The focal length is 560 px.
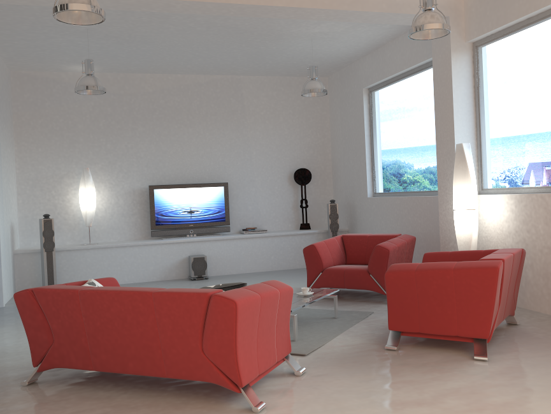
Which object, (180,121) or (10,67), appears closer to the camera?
(10,67)

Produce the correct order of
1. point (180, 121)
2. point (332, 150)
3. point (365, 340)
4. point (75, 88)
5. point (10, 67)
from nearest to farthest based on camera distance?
1. point (365, 340)
2. point (75, 88)
3. point (10, 67)
4. point (180, 121)
5. point (332, 150)

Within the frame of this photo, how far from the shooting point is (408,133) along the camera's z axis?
8.22 m

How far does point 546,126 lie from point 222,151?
5840 millimetres

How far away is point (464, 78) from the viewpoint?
21.7 ft

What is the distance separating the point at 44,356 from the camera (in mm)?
4085

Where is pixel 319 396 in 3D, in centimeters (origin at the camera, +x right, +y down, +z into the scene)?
(28, 122, 365)

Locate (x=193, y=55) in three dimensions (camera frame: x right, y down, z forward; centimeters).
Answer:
(-126, -232, 868)

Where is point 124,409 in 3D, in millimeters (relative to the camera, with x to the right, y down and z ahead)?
(-951, 1276, 3591)

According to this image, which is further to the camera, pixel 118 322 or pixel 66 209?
pixel 66 209

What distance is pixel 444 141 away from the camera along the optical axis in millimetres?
6775

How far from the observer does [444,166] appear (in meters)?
6.81

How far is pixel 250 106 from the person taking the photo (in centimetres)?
1030

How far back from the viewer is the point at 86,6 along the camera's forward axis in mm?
4115

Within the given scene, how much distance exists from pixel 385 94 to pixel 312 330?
4749 mm

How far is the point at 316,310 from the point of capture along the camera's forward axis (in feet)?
20.6

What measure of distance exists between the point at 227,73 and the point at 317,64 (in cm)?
162

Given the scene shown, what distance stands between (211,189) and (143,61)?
7.89ft

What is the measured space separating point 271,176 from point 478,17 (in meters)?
4.97

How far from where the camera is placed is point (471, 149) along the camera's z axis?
6182 mm

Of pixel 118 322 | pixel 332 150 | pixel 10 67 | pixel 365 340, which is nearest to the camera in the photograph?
pixel 118 322

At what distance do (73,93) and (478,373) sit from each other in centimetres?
790

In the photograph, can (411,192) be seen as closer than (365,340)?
No
